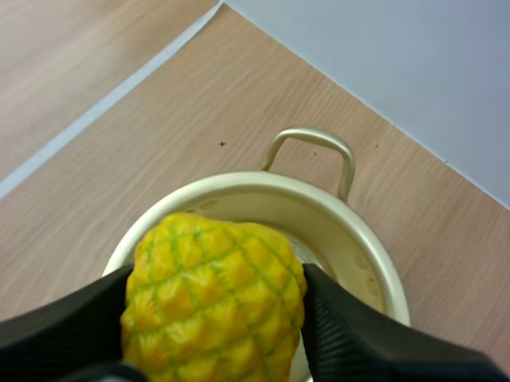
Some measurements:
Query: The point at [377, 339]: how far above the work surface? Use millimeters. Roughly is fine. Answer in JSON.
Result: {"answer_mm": 170}
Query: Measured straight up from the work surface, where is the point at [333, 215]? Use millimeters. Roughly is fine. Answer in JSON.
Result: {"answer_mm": 74}
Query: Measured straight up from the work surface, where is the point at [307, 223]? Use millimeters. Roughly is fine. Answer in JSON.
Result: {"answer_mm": 55}
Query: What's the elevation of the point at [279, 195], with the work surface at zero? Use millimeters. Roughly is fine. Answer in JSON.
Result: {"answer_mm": 69}
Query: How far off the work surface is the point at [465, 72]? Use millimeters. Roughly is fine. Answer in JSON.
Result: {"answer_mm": 0}
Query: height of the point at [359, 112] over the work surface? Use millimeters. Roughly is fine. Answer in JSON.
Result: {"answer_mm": 0}
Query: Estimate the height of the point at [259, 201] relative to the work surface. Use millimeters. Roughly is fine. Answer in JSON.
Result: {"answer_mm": 60}
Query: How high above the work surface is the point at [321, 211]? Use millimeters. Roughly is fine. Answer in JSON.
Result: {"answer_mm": 72}
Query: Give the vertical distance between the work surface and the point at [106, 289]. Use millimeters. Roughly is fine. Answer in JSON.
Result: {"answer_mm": 141}
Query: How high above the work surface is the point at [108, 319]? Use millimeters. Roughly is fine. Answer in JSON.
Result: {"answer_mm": 137}
